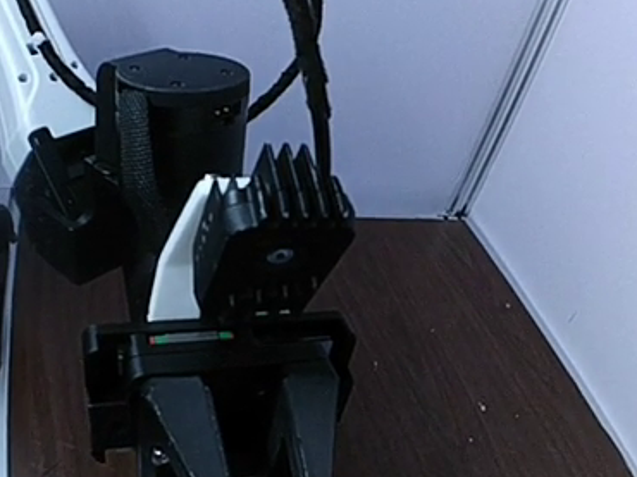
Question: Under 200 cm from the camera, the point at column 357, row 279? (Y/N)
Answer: Y

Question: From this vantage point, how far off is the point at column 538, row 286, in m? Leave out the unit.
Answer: 0.860

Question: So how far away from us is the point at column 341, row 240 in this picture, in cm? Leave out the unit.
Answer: 15.2

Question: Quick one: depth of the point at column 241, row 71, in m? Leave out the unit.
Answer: 0.240

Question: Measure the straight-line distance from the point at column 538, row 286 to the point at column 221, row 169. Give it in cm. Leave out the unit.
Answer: 73.8

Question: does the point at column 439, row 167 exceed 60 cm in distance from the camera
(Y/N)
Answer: Y

